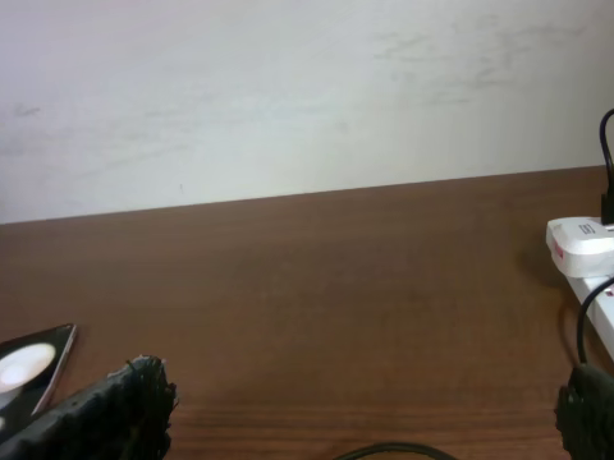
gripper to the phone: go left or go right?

Left.

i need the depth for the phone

Approximately 33.9 centimetres.

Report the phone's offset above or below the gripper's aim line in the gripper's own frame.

Down by 19.0 centimetres.

